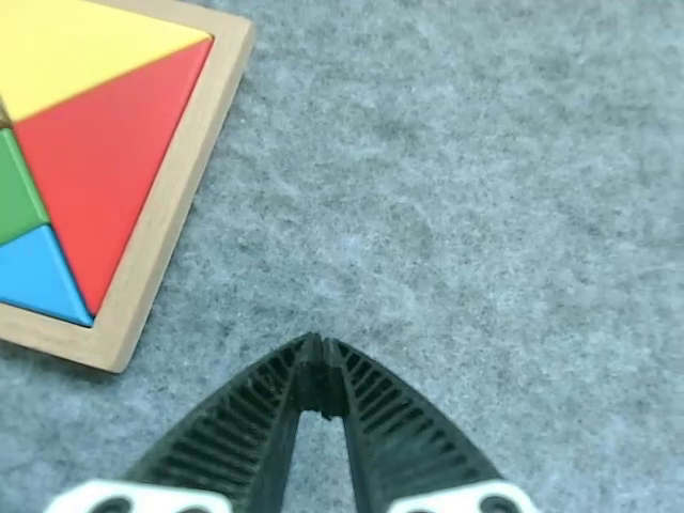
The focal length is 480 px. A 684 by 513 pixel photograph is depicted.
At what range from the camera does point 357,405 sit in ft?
0.321

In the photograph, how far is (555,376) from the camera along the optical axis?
0.146 m

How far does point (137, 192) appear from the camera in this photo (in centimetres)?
14.7

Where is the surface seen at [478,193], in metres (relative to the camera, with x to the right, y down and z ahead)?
(0.041, -0.021, 0.159)

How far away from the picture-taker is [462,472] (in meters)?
0.082

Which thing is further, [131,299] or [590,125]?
[590,125]

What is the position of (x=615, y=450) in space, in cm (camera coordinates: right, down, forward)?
(7.6, 5.7, 14.1)

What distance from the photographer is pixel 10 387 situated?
0.462 feet

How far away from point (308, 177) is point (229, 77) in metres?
0.042

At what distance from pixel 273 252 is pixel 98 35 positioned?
0.092 meters

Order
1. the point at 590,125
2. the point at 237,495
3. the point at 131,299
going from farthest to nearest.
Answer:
the point at 590,125 > the point at 131,299 > the point at 237,495

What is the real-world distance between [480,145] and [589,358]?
0.076 metres

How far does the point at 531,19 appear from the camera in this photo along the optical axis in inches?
6.88

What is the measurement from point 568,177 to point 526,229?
0.024 metres

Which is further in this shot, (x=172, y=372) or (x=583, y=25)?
(x=583, y=25)

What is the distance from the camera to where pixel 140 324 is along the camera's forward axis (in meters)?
0.143

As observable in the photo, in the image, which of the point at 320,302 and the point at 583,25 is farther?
the point at 583,25

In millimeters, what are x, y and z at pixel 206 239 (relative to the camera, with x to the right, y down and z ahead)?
(-47, -5, 154)

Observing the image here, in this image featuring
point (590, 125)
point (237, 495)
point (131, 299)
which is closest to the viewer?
point (237, 495)

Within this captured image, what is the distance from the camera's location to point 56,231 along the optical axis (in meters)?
0.143

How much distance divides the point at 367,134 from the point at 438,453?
0.109 m

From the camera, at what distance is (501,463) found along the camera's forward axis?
5.52 inches

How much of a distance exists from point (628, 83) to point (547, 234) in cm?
6.5
